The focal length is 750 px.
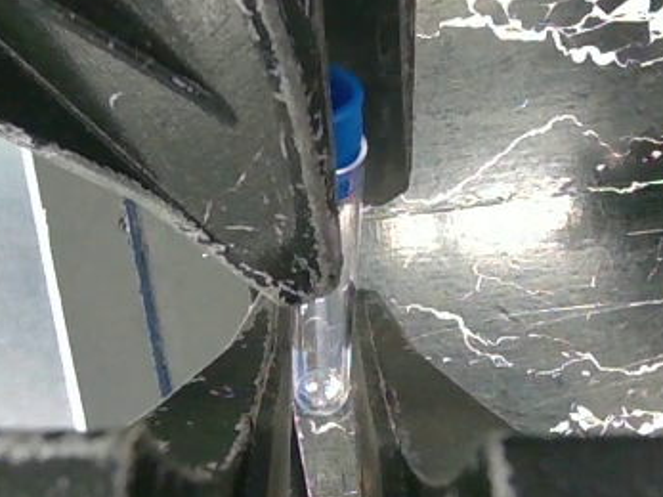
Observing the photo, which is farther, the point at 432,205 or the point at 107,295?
the point at 107,295

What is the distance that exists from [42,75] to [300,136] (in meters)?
0.035

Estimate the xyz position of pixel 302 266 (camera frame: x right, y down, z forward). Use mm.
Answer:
(-4, 2, 105)

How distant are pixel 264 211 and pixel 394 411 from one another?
0.031 meters

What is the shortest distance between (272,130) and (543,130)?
0.177 metres

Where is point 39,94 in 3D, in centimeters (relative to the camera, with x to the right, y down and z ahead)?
(-3.8, -2.0, 9.5)

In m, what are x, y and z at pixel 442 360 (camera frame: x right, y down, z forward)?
(0.041, 0.041, 0.278)

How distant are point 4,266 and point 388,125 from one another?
33.5 centimetres

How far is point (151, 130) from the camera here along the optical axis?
0.094 m

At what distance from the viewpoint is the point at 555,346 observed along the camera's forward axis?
256 millimetres

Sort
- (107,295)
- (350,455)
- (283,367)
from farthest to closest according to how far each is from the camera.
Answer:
(107,295) → (350,455) → (283,367)

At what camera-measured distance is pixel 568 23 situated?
0.771 feet

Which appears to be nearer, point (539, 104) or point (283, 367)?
point (283, 367)

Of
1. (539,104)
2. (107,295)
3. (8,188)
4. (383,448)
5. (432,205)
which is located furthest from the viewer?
(8,188)

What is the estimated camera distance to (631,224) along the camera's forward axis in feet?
0.775

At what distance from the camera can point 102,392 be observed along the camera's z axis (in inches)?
14.68

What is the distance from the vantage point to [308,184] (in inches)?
3.63

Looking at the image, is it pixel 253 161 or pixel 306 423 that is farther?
pixel 306 423

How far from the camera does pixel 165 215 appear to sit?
10.6 cm

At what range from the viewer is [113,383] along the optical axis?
0.367 metres

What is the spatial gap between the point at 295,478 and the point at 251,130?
0.262 meters

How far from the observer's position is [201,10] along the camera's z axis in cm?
7.8
